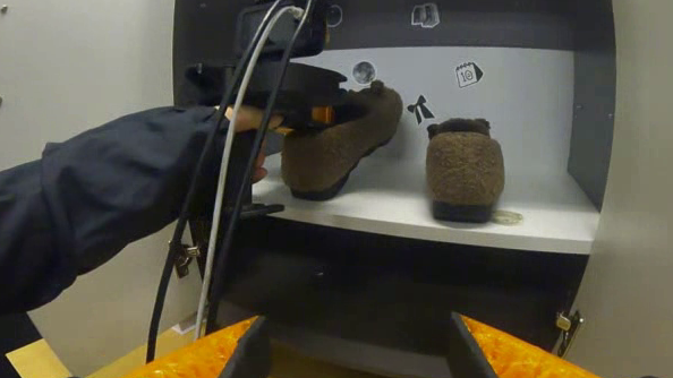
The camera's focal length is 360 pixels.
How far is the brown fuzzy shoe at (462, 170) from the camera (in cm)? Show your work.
Actual span ≈ 7.1 cm
Endpoints: (426, 170), (503, 170)
Span in the image = 503 - 426 = 77 px
Distance from the camera = focal length × actual span / span in the image = 360 × 7.1 / 77 = 33.2 cm
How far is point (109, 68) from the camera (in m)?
0.303
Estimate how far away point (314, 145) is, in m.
0.368
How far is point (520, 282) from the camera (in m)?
0.495
